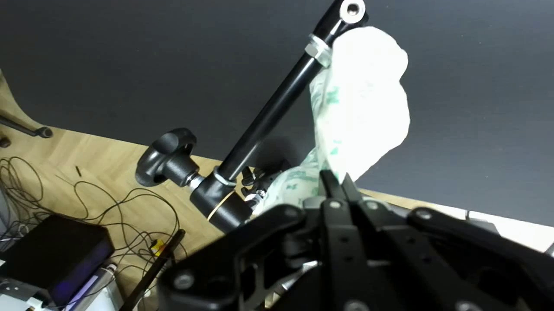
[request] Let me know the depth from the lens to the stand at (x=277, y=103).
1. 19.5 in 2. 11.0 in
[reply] 2
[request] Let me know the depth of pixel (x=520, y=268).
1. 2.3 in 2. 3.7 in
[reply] 2
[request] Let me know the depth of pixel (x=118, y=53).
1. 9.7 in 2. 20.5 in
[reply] 2
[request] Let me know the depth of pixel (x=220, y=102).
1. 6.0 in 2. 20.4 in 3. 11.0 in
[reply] 2
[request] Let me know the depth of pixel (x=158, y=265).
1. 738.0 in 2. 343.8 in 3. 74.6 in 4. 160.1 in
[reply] 3
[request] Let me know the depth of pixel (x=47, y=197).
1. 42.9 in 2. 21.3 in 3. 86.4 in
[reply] 3
